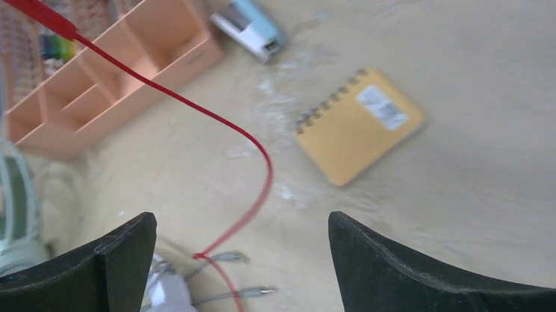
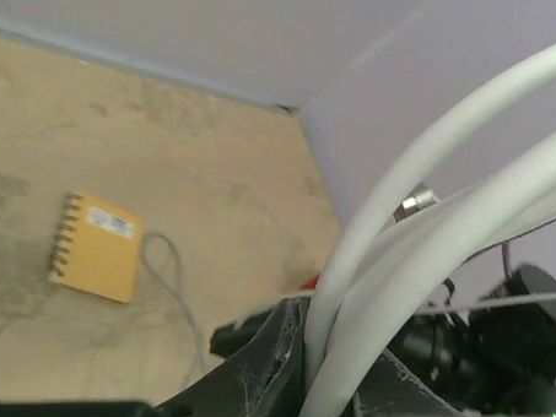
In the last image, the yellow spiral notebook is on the left.
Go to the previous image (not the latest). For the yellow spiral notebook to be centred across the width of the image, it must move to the left.
